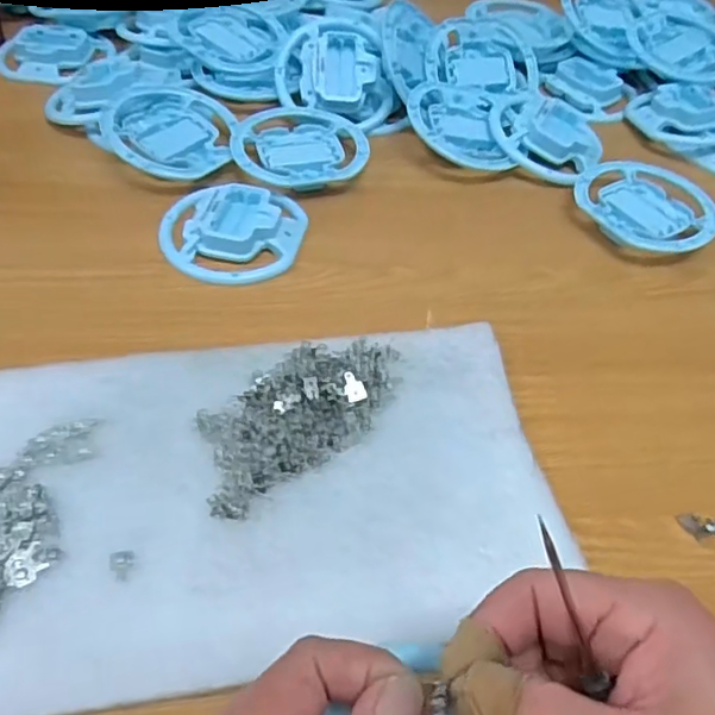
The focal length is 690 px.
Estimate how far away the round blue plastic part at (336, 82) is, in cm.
57.4
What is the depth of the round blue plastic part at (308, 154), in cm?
54.2
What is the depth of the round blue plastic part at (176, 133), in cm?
53.0
